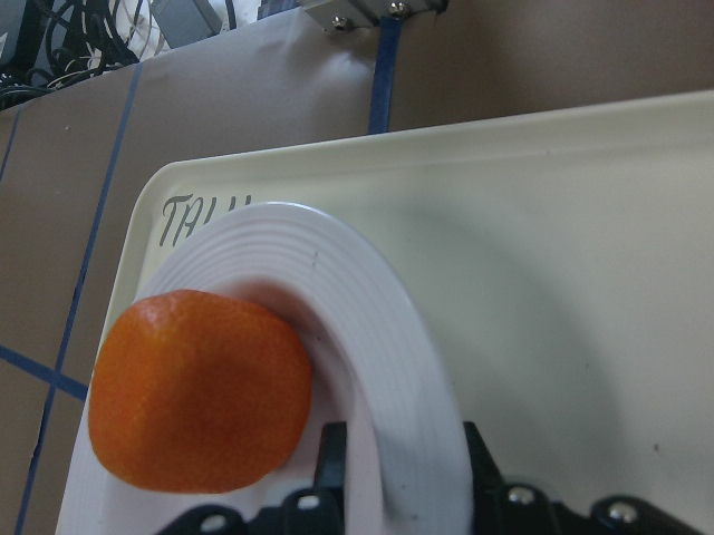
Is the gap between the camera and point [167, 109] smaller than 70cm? Yes
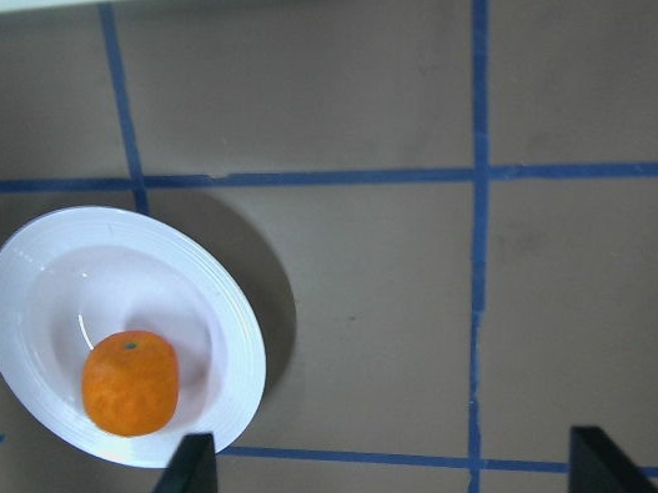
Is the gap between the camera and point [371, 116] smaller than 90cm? Yes
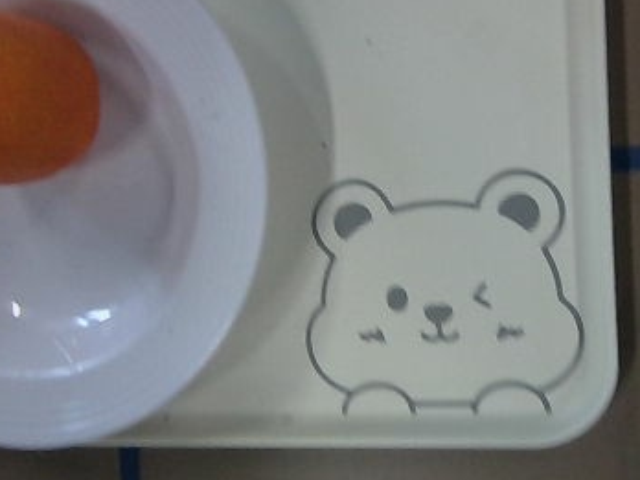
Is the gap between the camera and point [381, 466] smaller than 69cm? Yes
